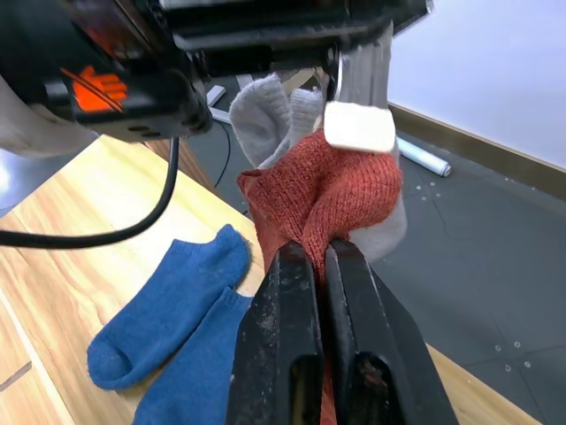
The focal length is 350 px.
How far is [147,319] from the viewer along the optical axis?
32.9 centimetres

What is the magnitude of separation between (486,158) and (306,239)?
3.663 feet

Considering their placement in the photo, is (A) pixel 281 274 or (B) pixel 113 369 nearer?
(A) pixel 281 274

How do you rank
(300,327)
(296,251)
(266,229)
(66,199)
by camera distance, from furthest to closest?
(66,199) → (266,229) → (296,251) → (300,327)

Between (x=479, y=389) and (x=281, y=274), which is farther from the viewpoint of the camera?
(x=479, y=389)

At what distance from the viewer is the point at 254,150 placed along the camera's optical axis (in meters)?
0.178

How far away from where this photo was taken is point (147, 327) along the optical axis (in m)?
0.324

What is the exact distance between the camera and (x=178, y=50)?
90 millimetres

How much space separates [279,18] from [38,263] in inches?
18.10

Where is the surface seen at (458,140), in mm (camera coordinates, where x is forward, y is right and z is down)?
(1052, 544, -208)

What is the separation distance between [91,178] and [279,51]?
0.468 m

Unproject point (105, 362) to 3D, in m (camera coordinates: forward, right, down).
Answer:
(0.301, -0.155, 0.136)

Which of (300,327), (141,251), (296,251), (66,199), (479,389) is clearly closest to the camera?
(300,327)

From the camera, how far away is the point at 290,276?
74 millimetres

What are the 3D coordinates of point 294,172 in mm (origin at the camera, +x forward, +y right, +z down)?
(100, 4, -10)

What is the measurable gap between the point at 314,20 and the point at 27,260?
48.3cm

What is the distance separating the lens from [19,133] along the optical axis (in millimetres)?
96

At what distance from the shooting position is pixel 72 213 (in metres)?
0.454

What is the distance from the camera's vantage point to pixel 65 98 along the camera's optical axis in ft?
0.299

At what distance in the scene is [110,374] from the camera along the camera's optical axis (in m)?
0.295

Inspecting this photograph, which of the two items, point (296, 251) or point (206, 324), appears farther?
point (206, 324)

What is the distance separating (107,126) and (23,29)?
2.8 cm

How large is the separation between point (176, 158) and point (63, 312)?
29.5cm
